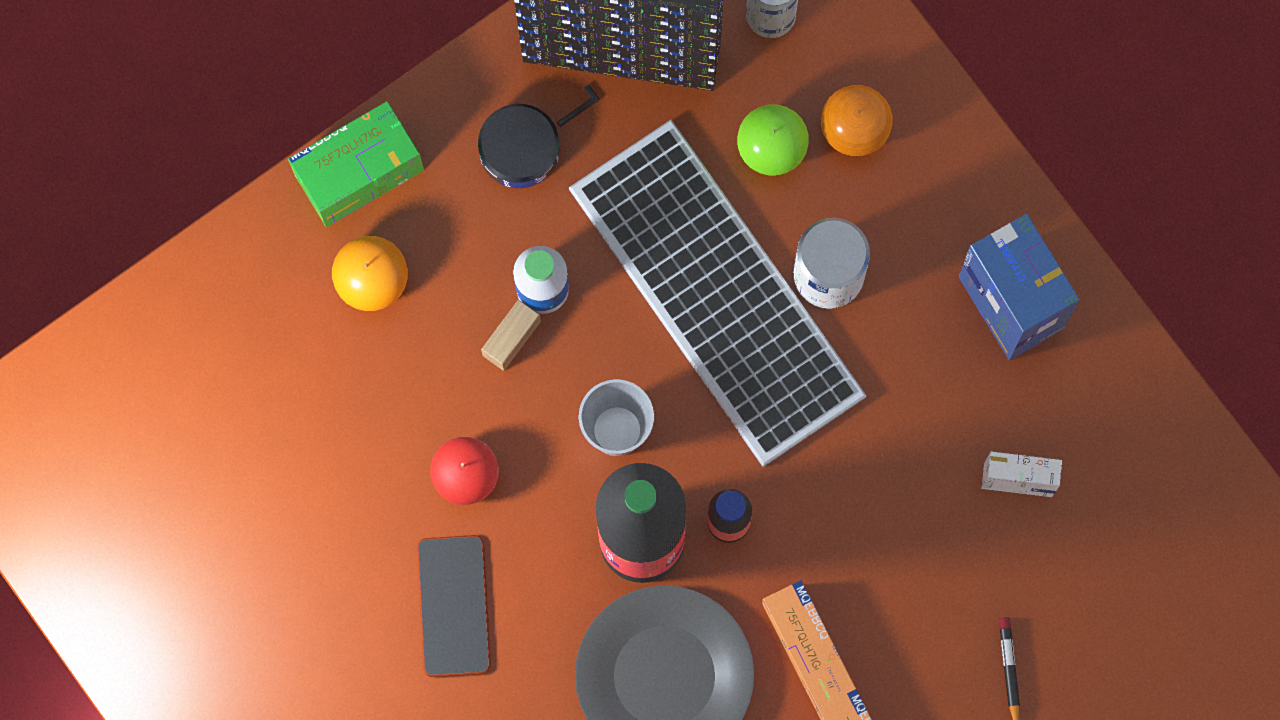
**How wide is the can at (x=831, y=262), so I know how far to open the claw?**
Approximately 0.07 m.

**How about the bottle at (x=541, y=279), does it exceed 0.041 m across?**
Yes.

